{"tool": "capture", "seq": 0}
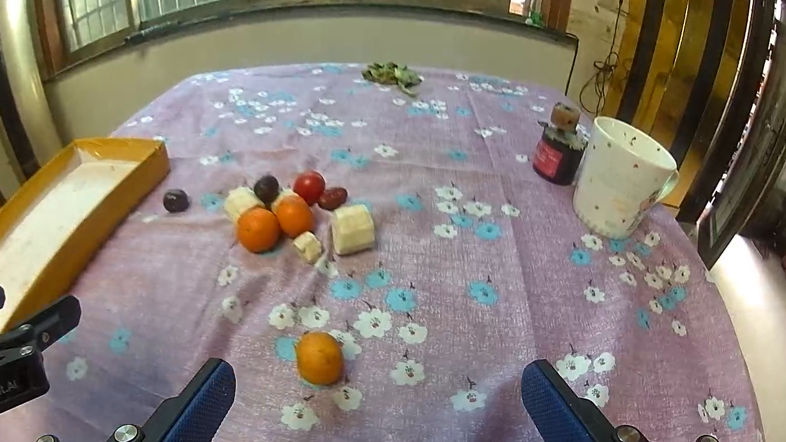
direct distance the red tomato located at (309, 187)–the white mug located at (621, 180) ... 11 in
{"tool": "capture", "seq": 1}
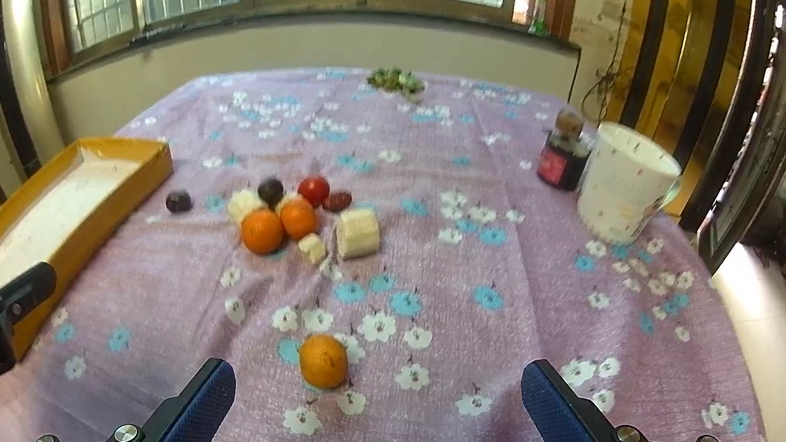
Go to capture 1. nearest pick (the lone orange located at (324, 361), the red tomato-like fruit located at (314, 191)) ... the lone orange
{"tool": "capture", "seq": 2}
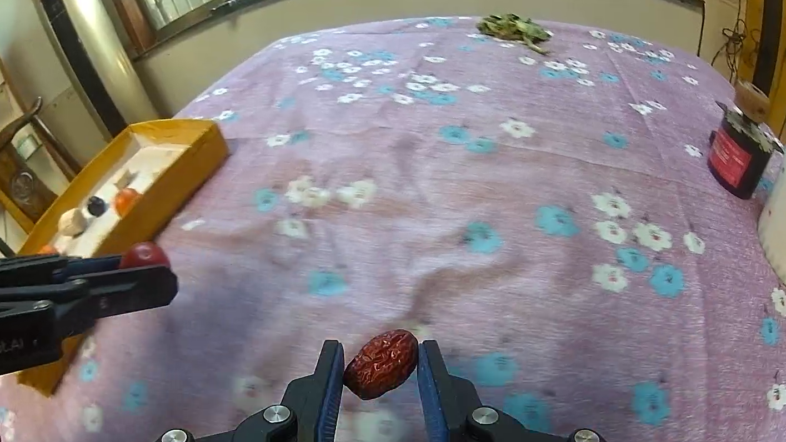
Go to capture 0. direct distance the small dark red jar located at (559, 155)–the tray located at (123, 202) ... 19 in
